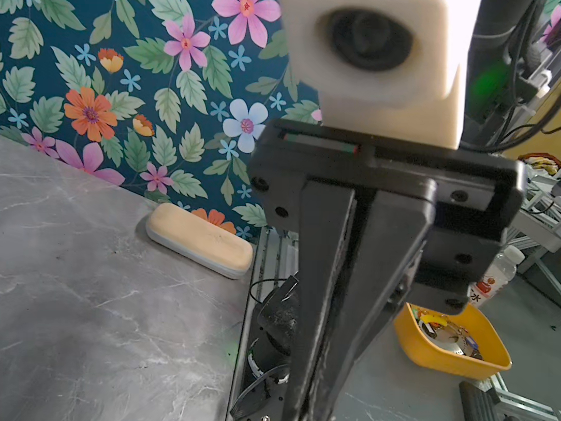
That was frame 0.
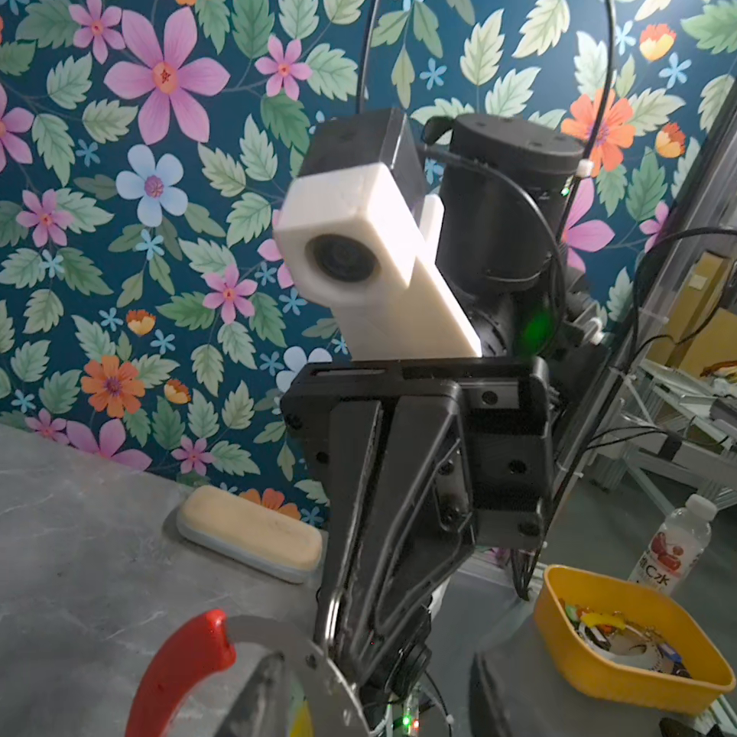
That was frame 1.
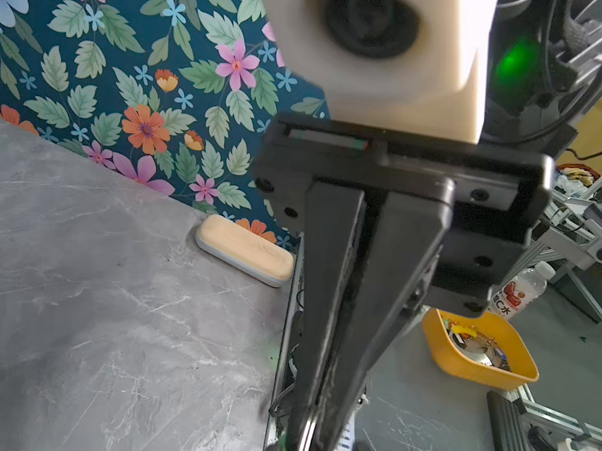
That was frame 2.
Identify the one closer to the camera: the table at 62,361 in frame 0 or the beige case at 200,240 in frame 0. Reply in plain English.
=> The table is nearer the lens.
